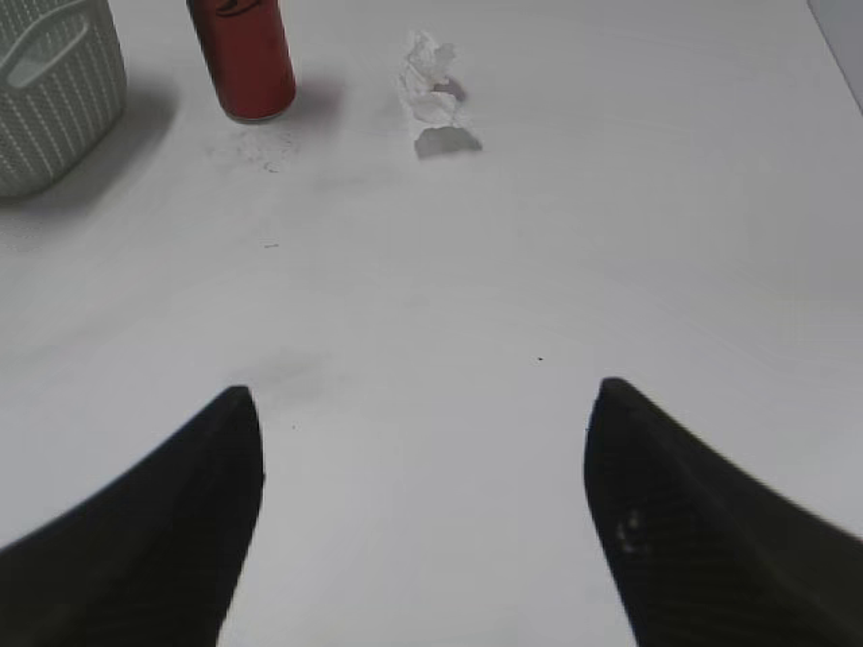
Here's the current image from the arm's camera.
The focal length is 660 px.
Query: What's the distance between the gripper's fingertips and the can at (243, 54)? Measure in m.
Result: 0.347 m
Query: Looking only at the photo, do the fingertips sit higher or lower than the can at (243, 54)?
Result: lower
